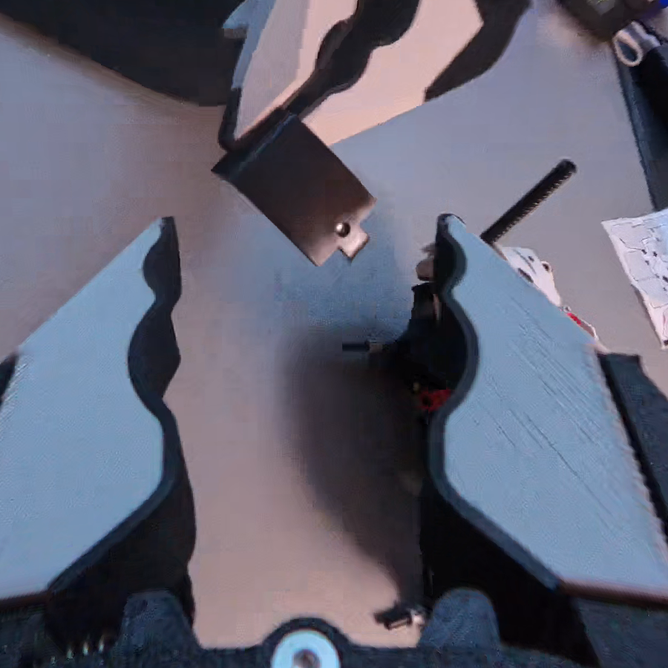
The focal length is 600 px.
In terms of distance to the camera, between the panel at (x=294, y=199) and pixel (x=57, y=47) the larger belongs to pixel (x=57, y=47).
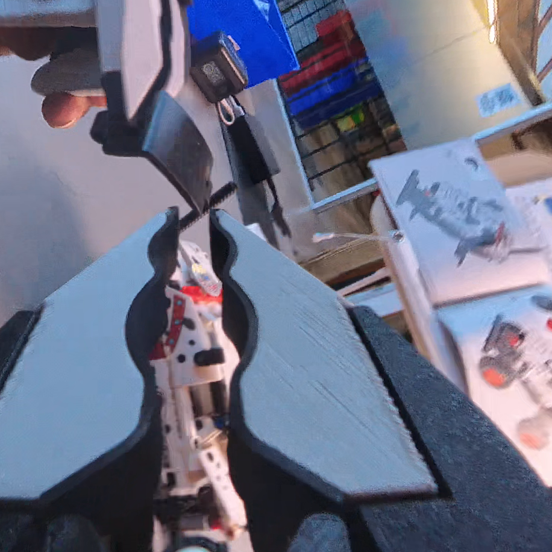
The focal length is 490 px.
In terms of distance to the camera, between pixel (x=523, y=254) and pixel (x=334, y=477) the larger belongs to pixel (x=523, y=254).
